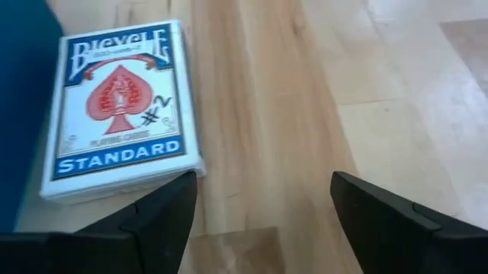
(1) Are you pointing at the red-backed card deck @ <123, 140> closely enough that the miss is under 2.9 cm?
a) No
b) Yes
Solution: a) No
